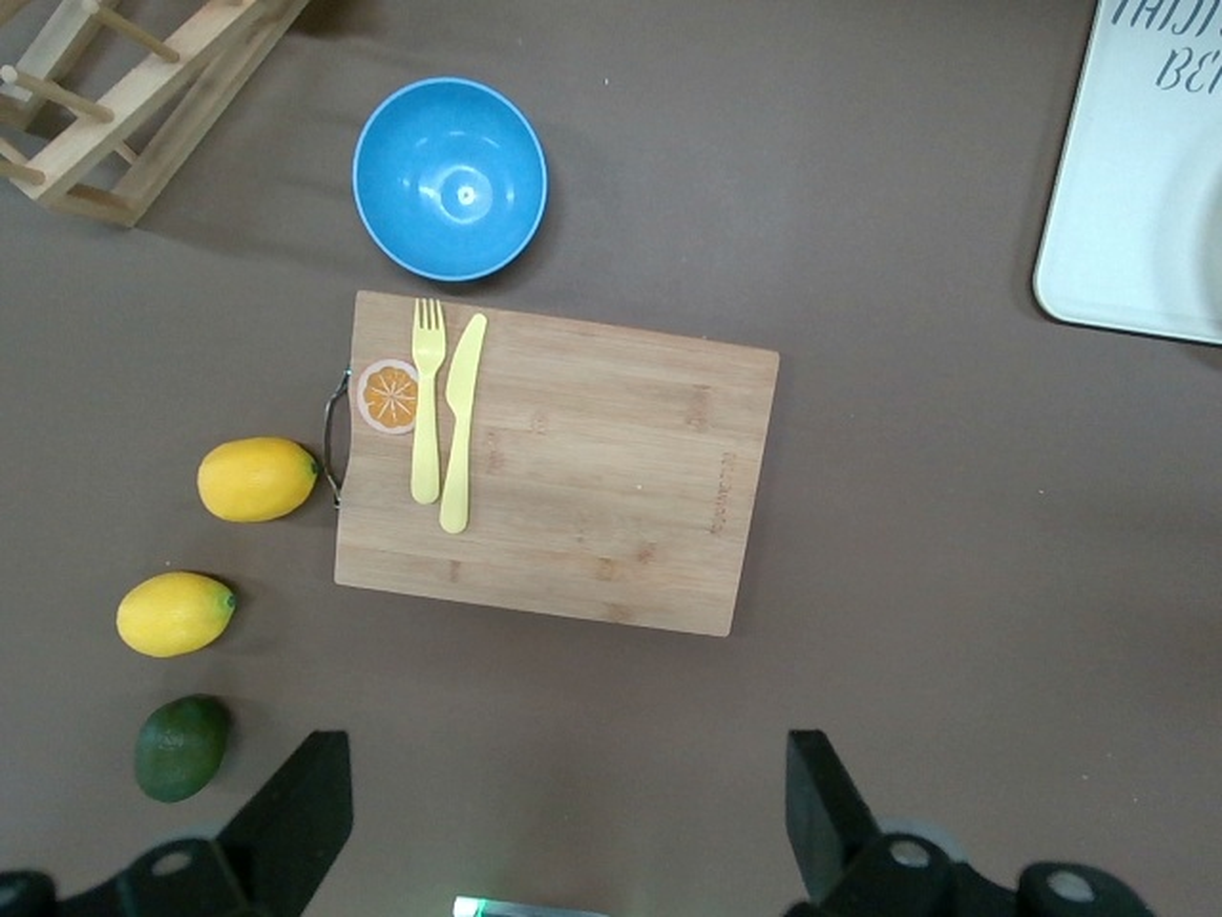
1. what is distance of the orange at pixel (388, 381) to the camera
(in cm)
57.3 cm
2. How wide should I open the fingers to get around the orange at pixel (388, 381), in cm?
4.7 cm
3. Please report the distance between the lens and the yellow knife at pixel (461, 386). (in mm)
575 mm
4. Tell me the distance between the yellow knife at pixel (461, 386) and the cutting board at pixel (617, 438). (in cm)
12.8 cm
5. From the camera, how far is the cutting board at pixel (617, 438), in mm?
587 mm
